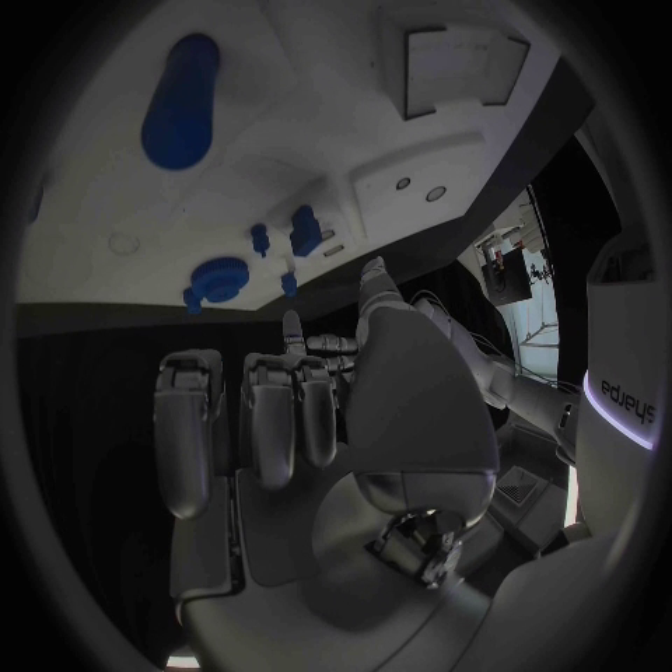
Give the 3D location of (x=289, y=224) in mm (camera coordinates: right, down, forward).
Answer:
(-34, -72, 141)

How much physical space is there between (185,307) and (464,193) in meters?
0.374

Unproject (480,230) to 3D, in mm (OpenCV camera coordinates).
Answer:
(321, -180, 305)

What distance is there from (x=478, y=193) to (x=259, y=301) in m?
0.357

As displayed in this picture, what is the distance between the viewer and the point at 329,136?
8.5 cm

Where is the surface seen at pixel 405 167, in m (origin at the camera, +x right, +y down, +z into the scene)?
(0.054, -0.099, 0.111)

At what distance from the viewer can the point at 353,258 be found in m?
0.281

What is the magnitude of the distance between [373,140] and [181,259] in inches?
6.49

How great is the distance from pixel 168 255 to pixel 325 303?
1.394ft

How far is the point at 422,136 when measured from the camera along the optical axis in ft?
0.303

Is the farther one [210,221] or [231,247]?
[231,247]

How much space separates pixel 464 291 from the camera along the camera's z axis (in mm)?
1185

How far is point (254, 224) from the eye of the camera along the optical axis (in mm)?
134

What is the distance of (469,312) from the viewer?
3.796ft

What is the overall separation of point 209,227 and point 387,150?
0.134 metres

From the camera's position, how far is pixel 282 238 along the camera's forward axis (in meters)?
0.168

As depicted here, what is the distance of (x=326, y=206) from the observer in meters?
0.135

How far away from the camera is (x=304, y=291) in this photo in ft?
1.204

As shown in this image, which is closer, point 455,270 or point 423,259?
point 423,259

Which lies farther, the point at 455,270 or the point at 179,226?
the point at 455,270

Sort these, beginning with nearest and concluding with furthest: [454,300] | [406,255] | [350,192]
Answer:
[350,192]
[406,255]
[454,300]

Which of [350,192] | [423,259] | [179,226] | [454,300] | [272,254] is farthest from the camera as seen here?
[454,300]

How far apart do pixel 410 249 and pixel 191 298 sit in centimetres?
35.5
